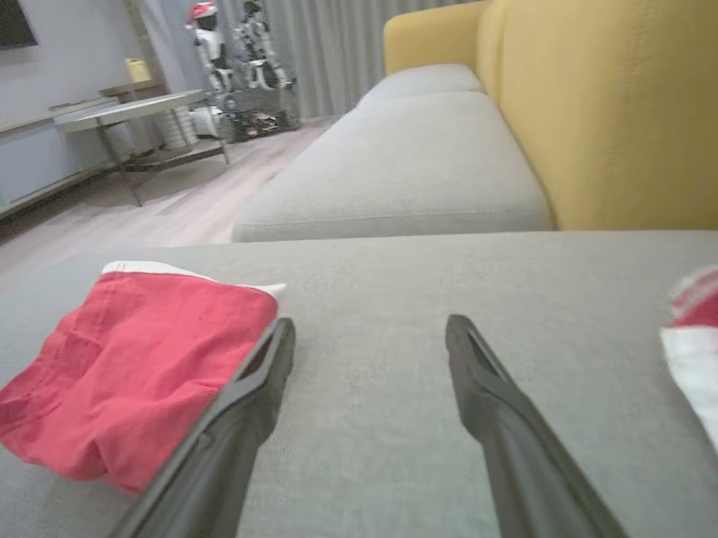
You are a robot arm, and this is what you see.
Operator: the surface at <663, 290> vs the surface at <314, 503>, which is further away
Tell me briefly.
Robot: The surface at <663, 290> is the farther one.
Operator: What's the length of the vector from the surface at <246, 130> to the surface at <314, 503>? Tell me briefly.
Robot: They're about 343.0cm apart.
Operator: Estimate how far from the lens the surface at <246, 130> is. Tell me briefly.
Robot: It's roughly 323.7cm from the lens.
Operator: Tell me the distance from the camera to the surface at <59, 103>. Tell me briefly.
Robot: It's roughly 254.1cm from the lens.
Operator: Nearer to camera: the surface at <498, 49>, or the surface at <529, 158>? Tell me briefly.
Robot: I'd say the surface at <529, 158>.
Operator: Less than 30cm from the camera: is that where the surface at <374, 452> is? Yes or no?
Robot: yes
